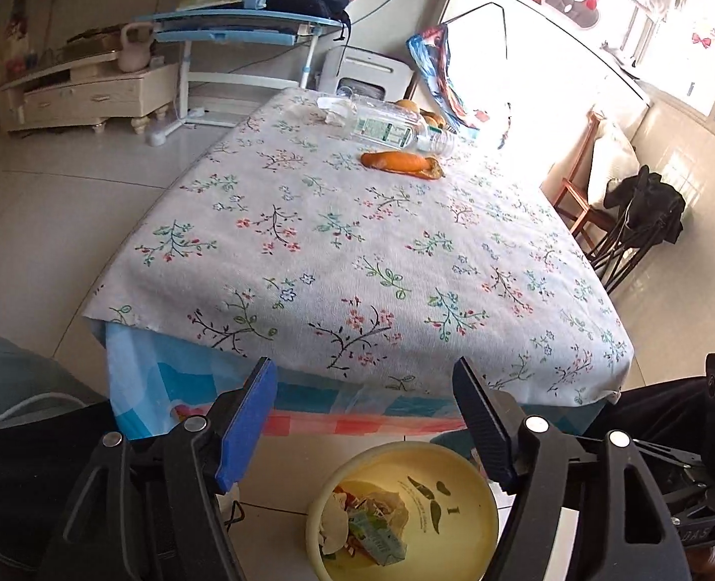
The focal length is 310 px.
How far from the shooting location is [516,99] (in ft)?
3.316

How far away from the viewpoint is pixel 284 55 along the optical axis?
1096 mm

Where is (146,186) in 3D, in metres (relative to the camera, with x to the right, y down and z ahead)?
(-0.732, -0.355, 0.848)

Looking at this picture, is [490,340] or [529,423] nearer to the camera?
[529,423]

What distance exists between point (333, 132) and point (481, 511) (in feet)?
1.719

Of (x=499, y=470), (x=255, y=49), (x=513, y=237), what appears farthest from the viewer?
(x=255, y=49)

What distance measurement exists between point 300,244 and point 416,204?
0.145 metres

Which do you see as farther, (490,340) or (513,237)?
(513,237)

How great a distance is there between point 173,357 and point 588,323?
0.380m

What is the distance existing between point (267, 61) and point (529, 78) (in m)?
1.174

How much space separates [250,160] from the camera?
0.277 m

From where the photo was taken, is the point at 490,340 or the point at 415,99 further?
the point at 415,99

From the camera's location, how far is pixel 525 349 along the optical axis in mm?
207

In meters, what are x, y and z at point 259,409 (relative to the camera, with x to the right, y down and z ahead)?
(-0.032, 0.039, 0.092)

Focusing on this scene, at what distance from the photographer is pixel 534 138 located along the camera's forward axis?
113.6cm

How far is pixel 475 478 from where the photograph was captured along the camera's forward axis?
0.994 feet

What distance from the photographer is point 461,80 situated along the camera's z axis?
3.212ft

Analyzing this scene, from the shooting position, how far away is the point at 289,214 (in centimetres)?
23.8

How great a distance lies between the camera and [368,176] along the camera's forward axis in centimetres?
31.7

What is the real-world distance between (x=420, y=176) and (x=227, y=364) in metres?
0.290

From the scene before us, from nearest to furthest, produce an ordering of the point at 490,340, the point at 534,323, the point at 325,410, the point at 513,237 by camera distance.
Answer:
1. the point at 490,340
2. the point at 534,323
3. the point at 325,410
4. the point at 513,237

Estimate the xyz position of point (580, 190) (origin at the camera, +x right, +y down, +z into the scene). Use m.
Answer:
(1.103, -0.492, 1.191)

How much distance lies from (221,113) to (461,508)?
1.766m
